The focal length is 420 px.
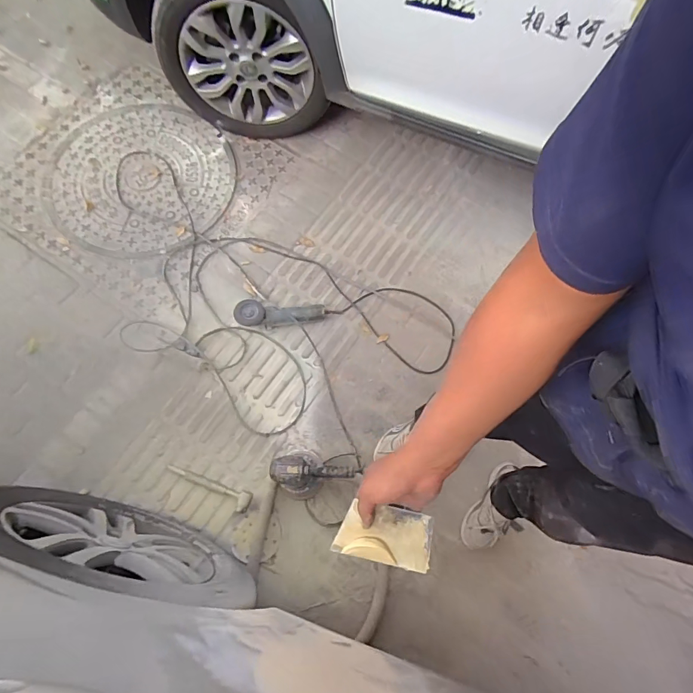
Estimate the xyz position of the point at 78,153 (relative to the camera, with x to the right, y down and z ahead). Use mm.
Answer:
(-1083, -782, 1691)

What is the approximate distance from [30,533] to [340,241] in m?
1.216

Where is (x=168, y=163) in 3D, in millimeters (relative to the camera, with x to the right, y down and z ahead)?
(-710, -729, 1666)

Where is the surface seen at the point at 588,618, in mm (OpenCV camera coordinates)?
(696, 780, 1213)

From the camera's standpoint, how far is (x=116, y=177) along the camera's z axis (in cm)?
163.9

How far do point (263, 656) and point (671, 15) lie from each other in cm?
73.3

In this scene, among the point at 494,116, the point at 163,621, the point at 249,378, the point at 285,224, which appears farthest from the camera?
the point at 285,224

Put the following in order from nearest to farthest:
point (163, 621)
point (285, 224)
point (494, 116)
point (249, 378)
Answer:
point (163, 621) < point (494, 116) < point (249, 378) < point (285, 224)

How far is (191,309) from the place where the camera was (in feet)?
4.730

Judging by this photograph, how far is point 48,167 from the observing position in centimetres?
163.4

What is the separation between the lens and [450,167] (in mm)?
1671

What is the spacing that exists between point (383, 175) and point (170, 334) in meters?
1.022

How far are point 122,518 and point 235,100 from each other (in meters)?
1.484

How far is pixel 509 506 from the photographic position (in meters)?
1.135

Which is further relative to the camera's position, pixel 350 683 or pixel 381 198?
pixel 381 198

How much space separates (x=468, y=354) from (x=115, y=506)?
3.613 feet

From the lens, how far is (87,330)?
139.2 centimetres

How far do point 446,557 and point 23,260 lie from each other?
5.586 feet

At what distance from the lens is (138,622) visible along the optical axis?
0.532 metres

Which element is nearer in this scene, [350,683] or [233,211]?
[350,683]

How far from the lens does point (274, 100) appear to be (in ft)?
5.241

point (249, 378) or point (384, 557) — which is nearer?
point (384, 557)

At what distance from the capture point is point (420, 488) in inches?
20.86
